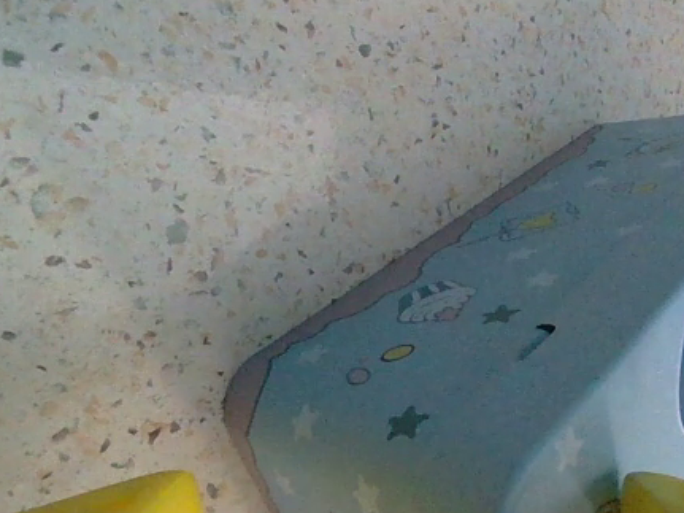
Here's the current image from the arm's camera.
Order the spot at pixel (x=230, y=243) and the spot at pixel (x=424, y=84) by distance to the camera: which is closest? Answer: The spot at pixel (x=230, y=243)
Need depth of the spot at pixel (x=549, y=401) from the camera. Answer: 8.4 cm
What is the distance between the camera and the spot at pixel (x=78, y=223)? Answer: 11.3 cm
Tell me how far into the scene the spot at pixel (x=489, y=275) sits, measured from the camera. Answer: 12.7 cm
